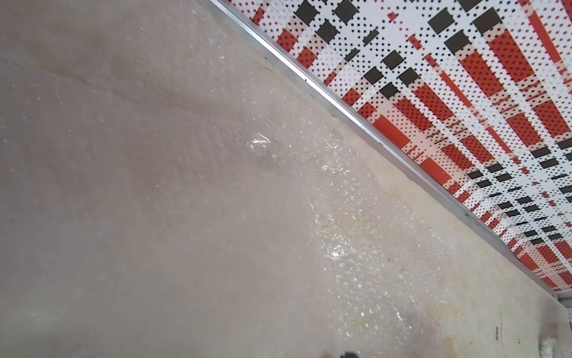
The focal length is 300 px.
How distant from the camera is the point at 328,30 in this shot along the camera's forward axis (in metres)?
0.364

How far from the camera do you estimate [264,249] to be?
260 millimetres

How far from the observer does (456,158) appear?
0.458 meters

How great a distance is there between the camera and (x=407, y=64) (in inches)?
14.24

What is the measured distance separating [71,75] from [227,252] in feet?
0.510

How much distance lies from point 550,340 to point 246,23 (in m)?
0.710

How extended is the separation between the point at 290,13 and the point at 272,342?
327 mm

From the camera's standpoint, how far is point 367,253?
1.051 ft

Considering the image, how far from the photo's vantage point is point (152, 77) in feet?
0.877

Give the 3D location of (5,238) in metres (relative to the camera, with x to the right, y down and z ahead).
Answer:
(-0.149, 0.032, 0.189)

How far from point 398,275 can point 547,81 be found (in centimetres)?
27.9

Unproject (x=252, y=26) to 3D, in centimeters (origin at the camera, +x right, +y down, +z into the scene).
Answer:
(-3.3, -15.8, 35.9)

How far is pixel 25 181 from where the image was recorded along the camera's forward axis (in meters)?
0.202

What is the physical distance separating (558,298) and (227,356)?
0.860 metres

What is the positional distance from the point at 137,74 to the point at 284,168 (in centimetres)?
13.7

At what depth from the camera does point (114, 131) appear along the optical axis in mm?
237

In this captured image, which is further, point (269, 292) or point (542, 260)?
point (542, 260)

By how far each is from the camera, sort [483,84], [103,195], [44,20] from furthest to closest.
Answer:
[483,84], [44,20], [103,195]

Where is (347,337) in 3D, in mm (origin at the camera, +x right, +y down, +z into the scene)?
(60, 142, 269)

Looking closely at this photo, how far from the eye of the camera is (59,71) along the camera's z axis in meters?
0.234

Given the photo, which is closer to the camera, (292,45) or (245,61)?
(245,61)

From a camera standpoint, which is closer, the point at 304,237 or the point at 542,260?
the point at 304,237

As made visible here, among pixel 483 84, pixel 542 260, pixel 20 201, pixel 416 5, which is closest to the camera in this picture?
pixel 20 201
